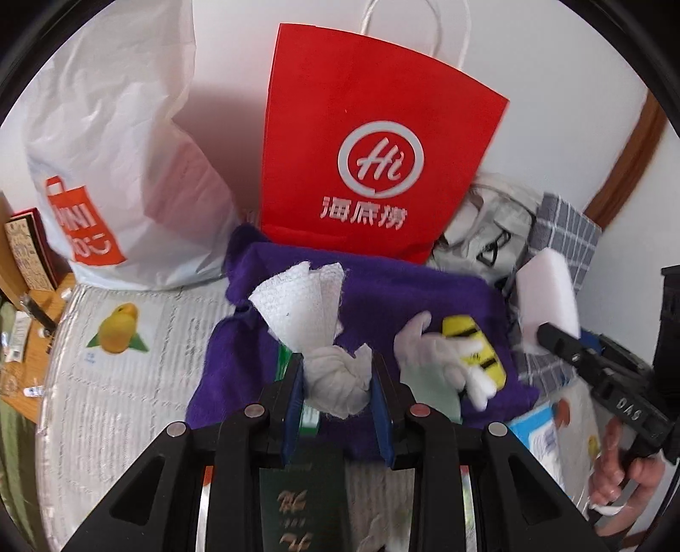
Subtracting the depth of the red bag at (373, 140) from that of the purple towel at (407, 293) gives 13 centimetres.
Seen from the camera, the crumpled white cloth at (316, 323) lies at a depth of 13 centimetres.
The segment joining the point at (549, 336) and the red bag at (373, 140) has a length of 22 centimetres.
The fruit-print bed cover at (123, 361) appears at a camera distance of 20 centimetres.
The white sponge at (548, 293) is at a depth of 15 centimetres.
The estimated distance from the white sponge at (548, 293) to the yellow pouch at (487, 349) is 15 centimetres.
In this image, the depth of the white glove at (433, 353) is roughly 25 centimetres.
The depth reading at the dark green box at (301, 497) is 13 centimetres.
